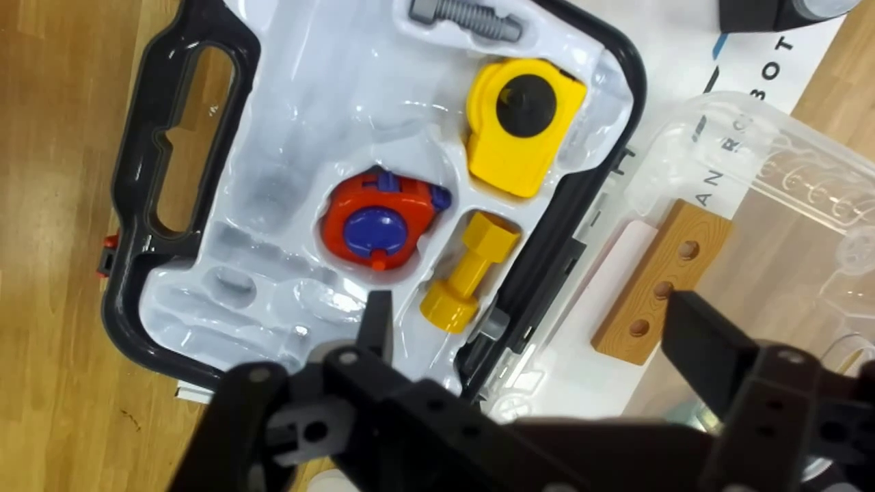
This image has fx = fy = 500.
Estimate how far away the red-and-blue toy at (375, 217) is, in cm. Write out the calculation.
True span ~ 5.1 cm
Endpoints: (330, 203), (422, 233)
Span in pixels = sqrt((422 - 330)**2 + (233 - 203)**2) = 97 px
Distance = focal length * true span / span in pixels = 500 * 5.1 / 97 = 26.3 cm
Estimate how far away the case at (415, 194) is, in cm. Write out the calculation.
True span ~ 24.9 cm
Endpoints: (113, 182), (591, 202)
Span in pixels = sqrt((591 - 113)**2 + (202 - 182)**2) = 478 px
Distance = focal length * true span / span in pixels = 500 * 24.9 / 478 = 26.0 cm
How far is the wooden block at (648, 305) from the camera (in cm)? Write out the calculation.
True span ~ 10.9 cm
Endpoints: (617, 357), (706, 211)
Span in pixels = sqrt((706 - 617)**2 + (357 - 211)**2) = 171 px
Distance = focal length * true span / span in pixels = 500 * 10.9 / 171 = 31.9 cm
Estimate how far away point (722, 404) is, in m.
0.130
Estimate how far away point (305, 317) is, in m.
0.291
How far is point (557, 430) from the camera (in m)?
0.095
